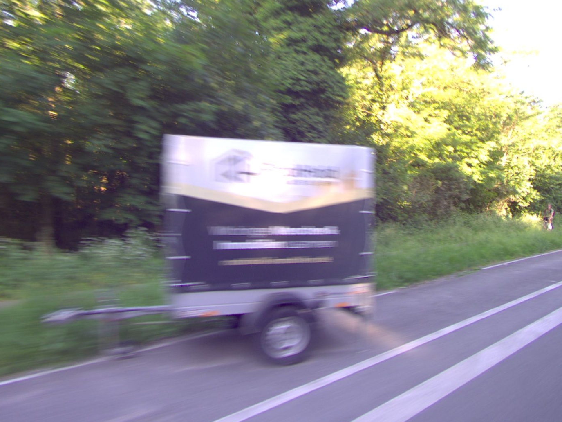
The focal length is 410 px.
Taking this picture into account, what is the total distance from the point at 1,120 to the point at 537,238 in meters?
16.8

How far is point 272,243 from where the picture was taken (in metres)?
4.08

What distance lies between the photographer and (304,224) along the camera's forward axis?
4.21m

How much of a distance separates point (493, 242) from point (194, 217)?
11.9 metres

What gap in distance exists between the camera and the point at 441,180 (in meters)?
19.6

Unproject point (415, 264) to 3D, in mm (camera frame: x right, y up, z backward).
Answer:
(3149, -1192, -9643)

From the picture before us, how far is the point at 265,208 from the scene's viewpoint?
4.09 meters

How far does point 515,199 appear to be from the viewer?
28.2 meters

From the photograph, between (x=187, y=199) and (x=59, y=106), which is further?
(x=59, y=106)

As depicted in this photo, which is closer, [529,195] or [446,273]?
[446,273]

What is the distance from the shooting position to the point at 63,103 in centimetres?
939

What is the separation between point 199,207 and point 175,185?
0.30 m

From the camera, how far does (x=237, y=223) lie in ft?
13.1

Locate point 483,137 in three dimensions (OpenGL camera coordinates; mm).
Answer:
(11964, 4172, -24419)

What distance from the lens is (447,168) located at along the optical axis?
20355 millimetres

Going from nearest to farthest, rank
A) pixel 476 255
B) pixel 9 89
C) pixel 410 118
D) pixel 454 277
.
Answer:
1. pixel 9 89
2. pixel 454 277
3. pixel 476 255
4. pixel 410 118

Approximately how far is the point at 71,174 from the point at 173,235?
6.16m

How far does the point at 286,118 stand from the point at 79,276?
857 centimetres

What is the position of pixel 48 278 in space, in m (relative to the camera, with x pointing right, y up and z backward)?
(-4.42, -1.23, -7.57)

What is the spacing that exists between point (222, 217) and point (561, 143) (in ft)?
99.4

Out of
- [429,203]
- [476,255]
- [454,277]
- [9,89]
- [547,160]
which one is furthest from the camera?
[547,160]

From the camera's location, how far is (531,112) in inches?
1059
